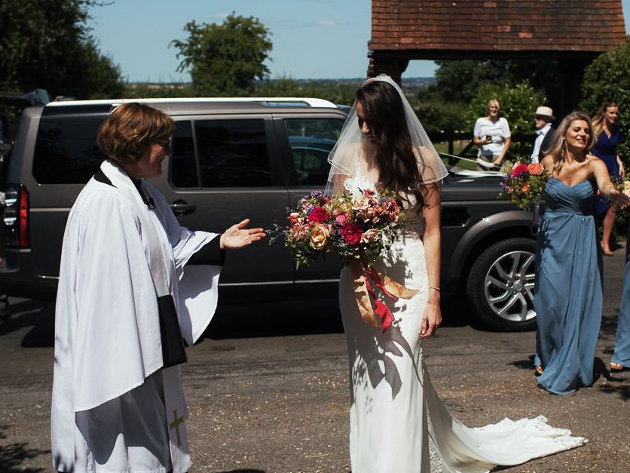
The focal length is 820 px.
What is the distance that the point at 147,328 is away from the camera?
348 cm

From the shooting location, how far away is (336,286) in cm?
758

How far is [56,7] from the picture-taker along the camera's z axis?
27.0 meters

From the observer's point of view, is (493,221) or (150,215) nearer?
(150,215)

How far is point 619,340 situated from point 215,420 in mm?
3220

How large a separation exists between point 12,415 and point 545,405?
150 inches

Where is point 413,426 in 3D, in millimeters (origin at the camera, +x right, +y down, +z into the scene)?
(484, 928, 4015)

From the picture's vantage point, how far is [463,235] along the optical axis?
766 centimetres

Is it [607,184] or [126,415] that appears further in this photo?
[607,184]

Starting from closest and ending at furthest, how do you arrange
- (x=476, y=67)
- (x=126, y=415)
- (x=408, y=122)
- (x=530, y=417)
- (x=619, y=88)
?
(x=126, y=415), (x=408, y=122), (x=530, y=417), (x=619, y=88), (x=476, y=67)

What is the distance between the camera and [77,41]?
28.4 m

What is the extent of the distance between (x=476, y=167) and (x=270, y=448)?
981 centimetres

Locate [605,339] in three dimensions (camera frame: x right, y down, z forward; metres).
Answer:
(2.67, 0.95, 7.40)

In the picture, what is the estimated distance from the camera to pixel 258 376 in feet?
22.0

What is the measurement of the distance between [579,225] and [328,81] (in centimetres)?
4297

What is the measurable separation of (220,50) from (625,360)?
4477cm

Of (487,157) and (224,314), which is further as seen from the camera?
(487,157)

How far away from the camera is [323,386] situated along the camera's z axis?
6.33 metres

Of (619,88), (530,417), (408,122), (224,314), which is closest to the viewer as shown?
(408,122)

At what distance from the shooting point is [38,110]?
298 inches

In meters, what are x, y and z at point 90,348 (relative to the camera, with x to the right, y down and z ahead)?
(-0.90, 0.45, 3.41)

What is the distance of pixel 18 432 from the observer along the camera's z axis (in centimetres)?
572

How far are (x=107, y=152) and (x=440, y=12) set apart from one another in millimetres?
14153
